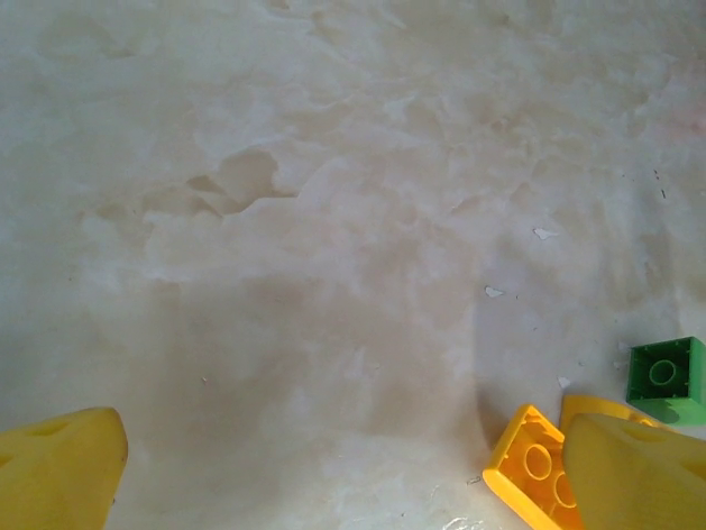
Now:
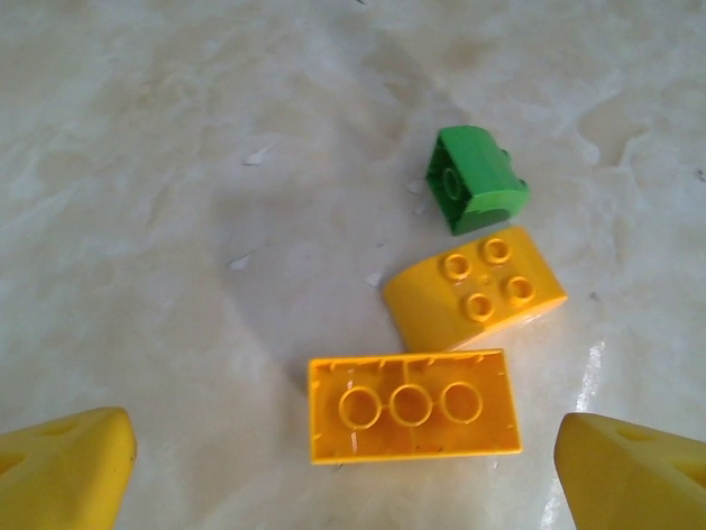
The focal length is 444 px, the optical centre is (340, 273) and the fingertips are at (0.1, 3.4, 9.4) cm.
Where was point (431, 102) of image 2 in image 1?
[665, 303]
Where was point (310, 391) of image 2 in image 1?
[518, 423]
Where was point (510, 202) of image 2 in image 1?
[692, 418]
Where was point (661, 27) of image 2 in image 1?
out of view
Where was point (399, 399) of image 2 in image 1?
[559, 479]
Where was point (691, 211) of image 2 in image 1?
out of view
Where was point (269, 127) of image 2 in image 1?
[562, 221]
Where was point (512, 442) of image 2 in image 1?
out of view
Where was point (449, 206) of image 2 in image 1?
[641, 382]
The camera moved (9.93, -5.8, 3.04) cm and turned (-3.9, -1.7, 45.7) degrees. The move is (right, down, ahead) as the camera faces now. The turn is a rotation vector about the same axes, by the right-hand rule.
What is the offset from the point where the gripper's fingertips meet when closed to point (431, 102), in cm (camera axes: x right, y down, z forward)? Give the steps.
Same point in image 1: (665, 303)
Lens distortion: small
Corrected for the turn = (665, 303) rotated by (3.9, 1.7, -45.7) degrees = (598, 20)
Disparity in x = 598 − 431 = 167 px
Pixels from centre = 598 − 340 = 258 px
Depth = (focal length × move right − pixels from centre × move ahead) / disparity = (444 × 9.93 − 258 × 3.04) / 167 = (4408.92 − 784.32) / 167 = 3624.6 / 167 = 21.7 cm
Right of the camera = (x − centre x) × depth / focal length = (431 − 340) × 21.7 / 444 = 4.4 cm
Down from the camera = (y − centre y) × depth / focal length = (102 − 273) × 21.7 / 444 = -8.4 cm
From the fingertips = (right, down, depth) − fingertips = (4.4, -8.4, 21.7) − (0.1, 3.4, 9.4) = (4.3, -11.8, 12.3) cm
Between the fingers? no
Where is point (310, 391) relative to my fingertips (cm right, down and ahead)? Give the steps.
Same point in image 1: (518, 423)
Lens distortion: small
Corrected for the turn = (518, 423) rotated by (3.9, 1.7, -45.7) degrees = (574, 218)
Disparity in x = 574 − 310 = 264 px
Pixels from centre = 574 − 340 = 234 px
Depth = (focal length × move right − pixels from centre × move ahead) / disparity = (444 × 9.93 − 234 × 3.04) / 264 = (4408.92 − 711.36) / 264 = 3697.56 / 264 = 14.0 cm
Right of the camera = (x − centre x) × depth / focal length = (310 − 340) × 14.0 / 444 = -0.9 cm
Down from the camera = (y − centre y) × depth / focal length = (391 − 273) × 14.0 / 444 = 3.7 cm
From the fingertips = (right, down, depth) − fingertips = (-0.9, 3.7, 14.0) − (0.1, 3.4, 9.4) = (-1.0, 0.3, 4.6) cm
Between the fingers? no
